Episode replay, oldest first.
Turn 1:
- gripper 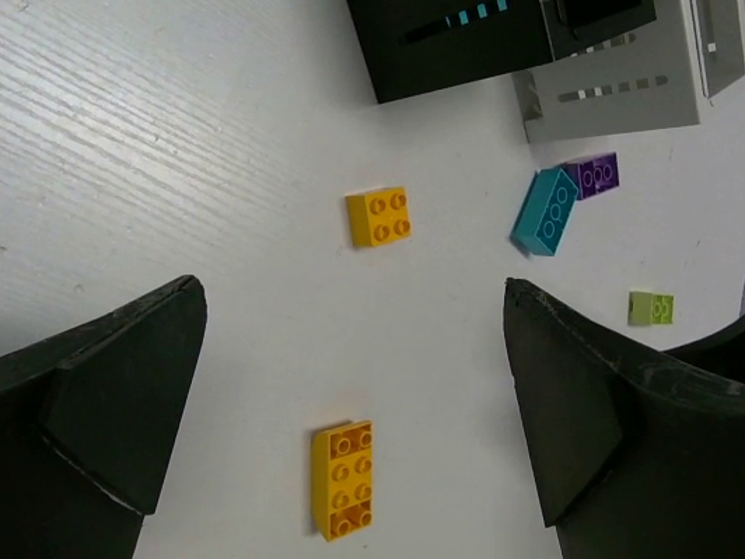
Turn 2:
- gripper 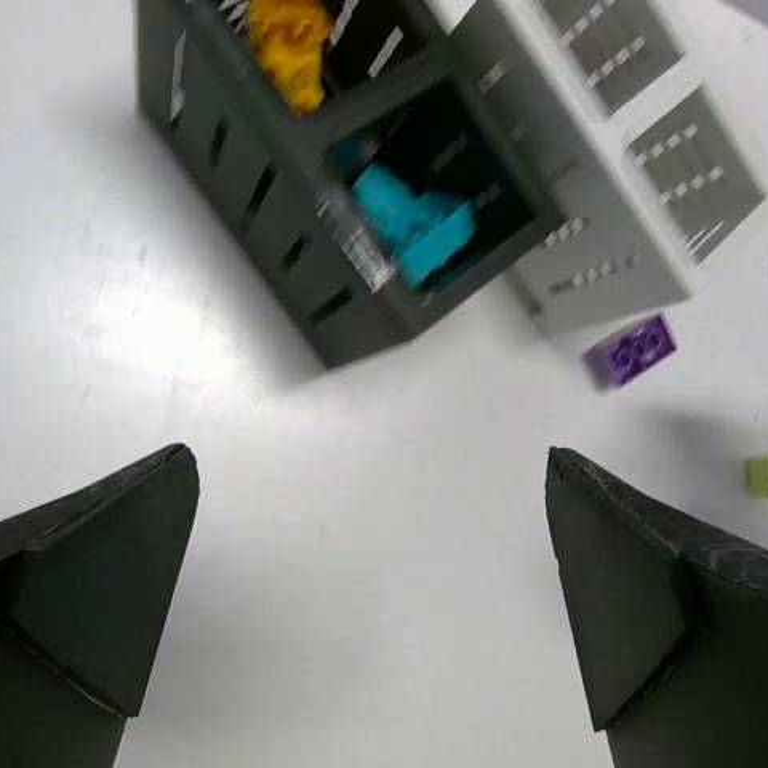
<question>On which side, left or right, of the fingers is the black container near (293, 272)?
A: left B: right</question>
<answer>A</answer>
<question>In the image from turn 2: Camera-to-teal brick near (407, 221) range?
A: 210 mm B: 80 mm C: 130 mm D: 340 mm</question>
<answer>D</answer>
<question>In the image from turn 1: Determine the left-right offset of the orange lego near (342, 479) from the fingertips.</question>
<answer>12 mm to the left</answer>
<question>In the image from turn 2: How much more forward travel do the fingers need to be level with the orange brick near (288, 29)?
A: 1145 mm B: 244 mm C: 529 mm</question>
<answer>B</answer>
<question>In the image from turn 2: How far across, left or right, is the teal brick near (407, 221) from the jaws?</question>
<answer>12 mm to the right</answer>
